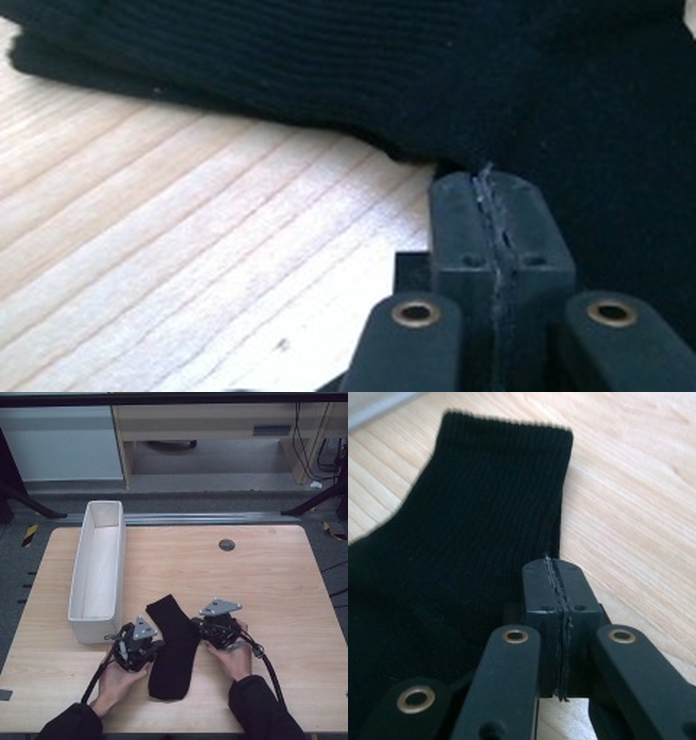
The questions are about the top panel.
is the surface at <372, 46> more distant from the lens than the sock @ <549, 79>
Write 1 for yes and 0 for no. 1
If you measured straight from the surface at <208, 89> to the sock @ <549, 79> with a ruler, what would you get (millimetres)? 76 millimeters.
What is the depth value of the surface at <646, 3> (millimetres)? 132 millimeters.
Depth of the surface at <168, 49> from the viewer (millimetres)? 139 millimeters.
